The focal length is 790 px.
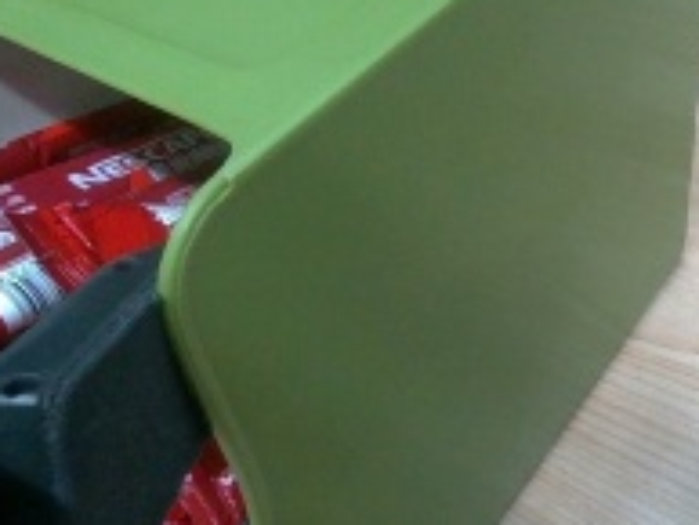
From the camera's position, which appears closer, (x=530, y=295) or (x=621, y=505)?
(x=530, y=295)

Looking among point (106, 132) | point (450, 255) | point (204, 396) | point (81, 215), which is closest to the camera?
point (204, 396)

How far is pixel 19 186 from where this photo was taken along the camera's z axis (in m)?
0.18

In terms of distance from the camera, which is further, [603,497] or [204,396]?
[603,497]

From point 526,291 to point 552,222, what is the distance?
14 millimetres

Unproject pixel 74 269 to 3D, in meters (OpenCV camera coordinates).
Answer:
(-0.054, 0.001, 0.163)

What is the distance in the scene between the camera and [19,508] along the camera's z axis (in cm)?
6.6

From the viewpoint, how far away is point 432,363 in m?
0.13

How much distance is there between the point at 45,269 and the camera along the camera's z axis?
0.16 m

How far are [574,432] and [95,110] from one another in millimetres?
144

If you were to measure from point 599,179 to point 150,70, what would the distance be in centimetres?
9.0

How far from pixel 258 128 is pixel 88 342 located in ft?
0.10

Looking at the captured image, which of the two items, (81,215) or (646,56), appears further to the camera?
(81,215)

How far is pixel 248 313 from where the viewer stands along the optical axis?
0.09 meters

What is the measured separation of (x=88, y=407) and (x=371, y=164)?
4.5 centimetres

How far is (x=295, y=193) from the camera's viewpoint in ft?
0.29

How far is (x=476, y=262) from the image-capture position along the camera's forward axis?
4.96 inches

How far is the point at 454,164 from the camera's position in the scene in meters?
0.11

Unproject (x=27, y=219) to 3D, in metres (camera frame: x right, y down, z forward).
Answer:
(-0.067, -0.009, 0.173)

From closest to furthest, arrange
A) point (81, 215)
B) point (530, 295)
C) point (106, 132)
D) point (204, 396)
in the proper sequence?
point (204, 396)
point (530, 295)
point (81, 215)
point (106, 132)

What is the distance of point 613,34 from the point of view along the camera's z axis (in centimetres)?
13.4

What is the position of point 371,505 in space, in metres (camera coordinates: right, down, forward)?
(0.004, 0.040, 0.129)

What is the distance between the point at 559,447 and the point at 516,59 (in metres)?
0.11
